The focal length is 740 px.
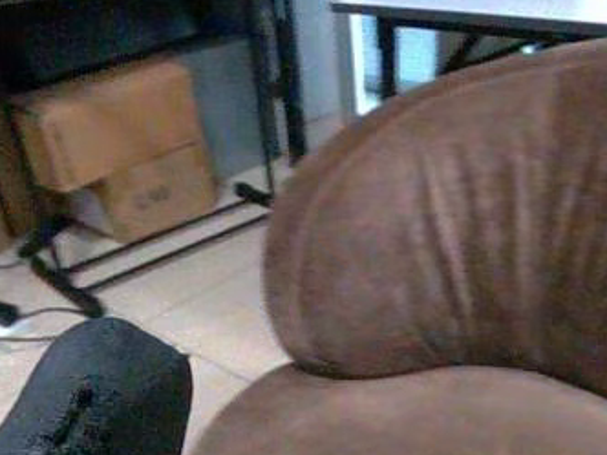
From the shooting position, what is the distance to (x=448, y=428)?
718 mm

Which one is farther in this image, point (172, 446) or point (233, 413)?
point (233, 413)

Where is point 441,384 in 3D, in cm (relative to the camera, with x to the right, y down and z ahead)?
(15.4, 17.5, 80.4)

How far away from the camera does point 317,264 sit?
2.634 feet

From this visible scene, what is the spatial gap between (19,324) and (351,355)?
44.89 inches

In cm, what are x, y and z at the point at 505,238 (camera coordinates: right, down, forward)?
(22.0, 1.2, 79.0)

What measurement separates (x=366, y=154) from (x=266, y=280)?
0.181 metres

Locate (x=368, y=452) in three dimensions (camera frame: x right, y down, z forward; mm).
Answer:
(62, 216, 693)

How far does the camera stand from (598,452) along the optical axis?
671 millimetres

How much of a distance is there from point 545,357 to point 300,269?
0.953 ft

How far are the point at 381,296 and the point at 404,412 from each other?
0.428 feet

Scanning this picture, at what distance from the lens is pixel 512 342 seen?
818 millimetres

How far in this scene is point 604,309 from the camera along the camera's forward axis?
73.4cm

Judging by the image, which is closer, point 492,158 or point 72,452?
point 72,452

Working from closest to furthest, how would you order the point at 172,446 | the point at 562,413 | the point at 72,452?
the point at 72,452 < the point at 172,446 < the point at 562,413

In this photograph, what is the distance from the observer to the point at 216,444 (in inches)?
30.30

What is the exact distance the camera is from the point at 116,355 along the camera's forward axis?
8.6 cm

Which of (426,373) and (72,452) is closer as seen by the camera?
(72,452)

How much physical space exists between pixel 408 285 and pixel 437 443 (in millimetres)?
186

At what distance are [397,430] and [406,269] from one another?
0.587 feet

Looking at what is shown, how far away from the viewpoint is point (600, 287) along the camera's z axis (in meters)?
0.733

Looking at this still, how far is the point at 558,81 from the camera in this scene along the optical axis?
787 mm

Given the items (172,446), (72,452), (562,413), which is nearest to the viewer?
(72,452)
